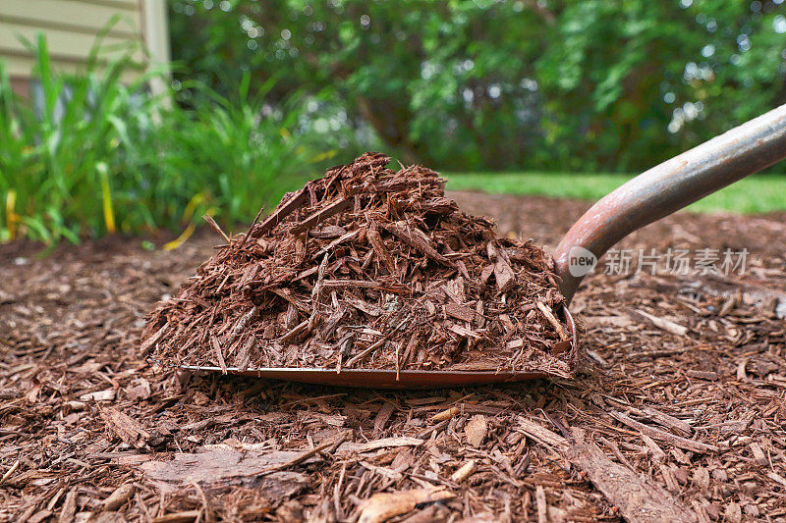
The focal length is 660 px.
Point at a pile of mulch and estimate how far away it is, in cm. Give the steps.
Pixel: (369, 286)
Edges: (151, 315), (555, 283)
Apparent span = sqrt((555 - 151)^2 + (315 - 283)^2) = 405 px
Real span: about 32.0 cm
Depth = focal length * real span / apparent span = 660 * 32.0 / 405 = 52.1 cm
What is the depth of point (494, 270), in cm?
54.0
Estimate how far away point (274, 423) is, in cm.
50.2
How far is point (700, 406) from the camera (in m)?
0.532
